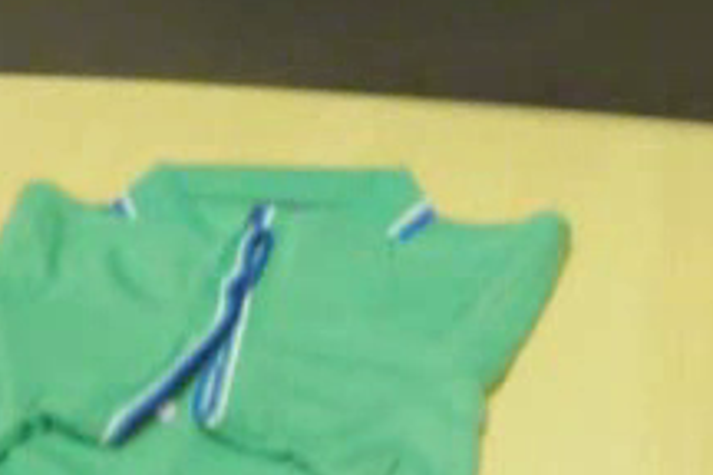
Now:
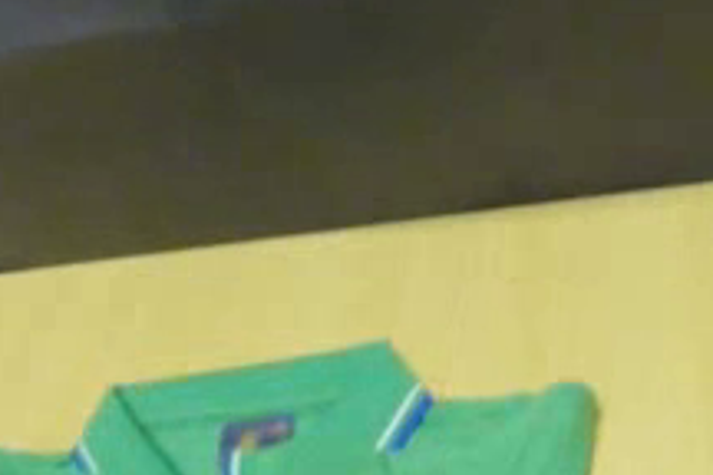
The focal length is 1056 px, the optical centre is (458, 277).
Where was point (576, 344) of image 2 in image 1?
[559, 201]
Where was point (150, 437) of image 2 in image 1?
[187, 200]
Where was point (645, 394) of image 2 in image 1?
[609, 255]
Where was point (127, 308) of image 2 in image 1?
[175, 119]
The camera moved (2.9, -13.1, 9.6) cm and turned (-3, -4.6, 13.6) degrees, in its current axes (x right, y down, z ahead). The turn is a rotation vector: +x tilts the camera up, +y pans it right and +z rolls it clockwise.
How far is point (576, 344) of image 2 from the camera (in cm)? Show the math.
Same point in image 1: (559, 201)
Lens distortion: too large to triangulate
Depth ≈ 48.6 cm
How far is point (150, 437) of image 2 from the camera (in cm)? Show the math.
Same point in image 1: (187, 200)
Lens distortion: too large to triangulate
Depth ≈ 49.4 cm
